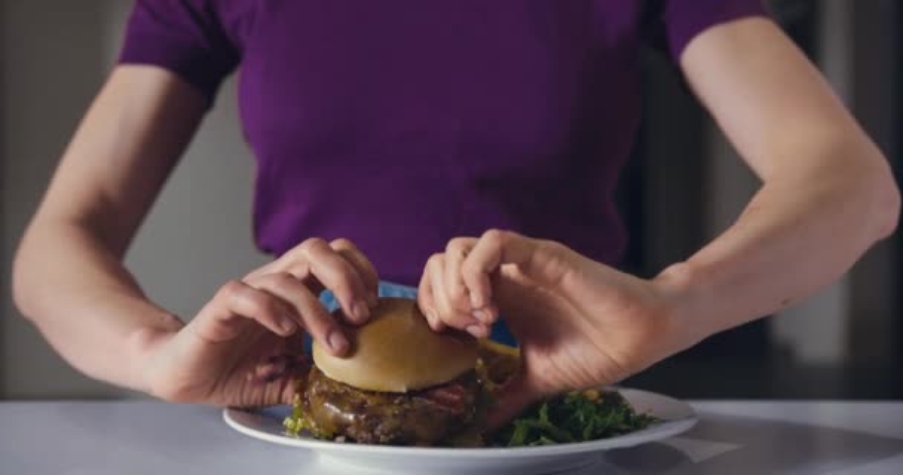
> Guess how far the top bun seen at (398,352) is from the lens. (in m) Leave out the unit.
0.909
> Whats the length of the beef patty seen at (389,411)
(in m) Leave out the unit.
0.099
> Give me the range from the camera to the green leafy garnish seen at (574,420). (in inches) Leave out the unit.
37.6
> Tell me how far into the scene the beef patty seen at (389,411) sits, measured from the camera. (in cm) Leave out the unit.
89.9
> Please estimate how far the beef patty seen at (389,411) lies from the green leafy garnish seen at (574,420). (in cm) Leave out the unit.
12.6
